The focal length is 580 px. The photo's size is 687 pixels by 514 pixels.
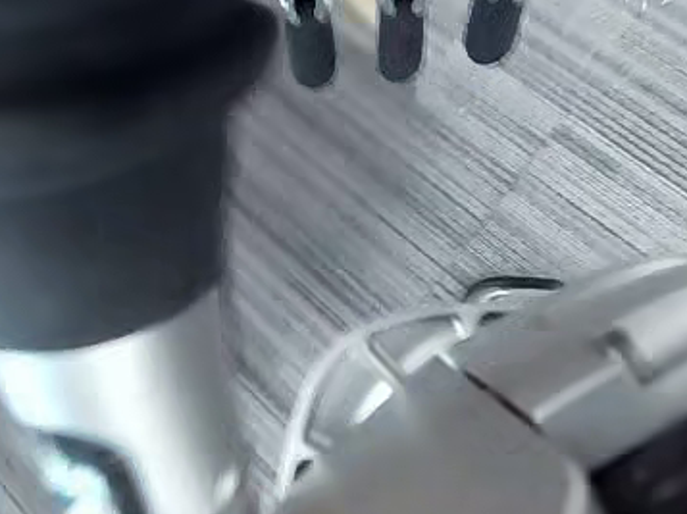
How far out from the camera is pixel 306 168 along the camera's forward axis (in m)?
0.65

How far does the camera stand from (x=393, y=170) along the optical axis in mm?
614

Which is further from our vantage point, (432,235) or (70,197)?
(432,235)

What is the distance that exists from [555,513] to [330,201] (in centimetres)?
55.6

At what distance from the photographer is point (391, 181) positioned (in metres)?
0.62

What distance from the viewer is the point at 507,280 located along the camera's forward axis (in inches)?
23.00

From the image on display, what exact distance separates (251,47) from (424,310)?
575mm

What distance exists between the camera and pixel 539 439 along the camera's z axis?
106 millimetres

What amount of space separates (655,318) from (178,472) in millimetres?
94

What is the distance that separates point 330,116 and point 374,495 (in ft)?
1.85

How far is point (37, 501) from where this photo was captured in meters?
0.82

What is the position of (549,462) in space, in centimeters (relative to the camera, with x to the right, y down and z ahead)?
(3.5, 3.4, 10.3)

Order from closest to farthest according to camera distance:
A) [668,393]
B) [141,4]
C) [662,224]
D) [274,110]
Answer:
[141,4] < [668,393] < [662,224] < [274,110]

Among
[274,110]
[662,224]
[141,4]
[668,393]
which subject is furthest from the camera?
[274,110]

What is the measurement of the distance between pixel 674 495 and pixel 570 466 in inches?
0.71

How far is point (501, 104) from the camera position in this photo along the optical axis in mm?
571

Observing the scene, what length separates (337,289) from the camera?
64.7cm

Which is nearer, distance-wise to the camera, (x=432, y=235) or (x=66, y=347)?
(x=66, y=347)

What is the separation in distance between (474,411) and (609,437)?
29 millimetres

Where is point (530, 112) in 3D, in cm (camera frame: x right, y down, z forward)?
(18.2, -14.2, 56.2)

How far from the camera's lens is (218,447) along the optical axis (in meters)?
0.07

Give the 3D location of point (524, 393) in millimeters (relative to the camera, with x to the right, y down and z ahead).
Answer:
(34, 25, 114)
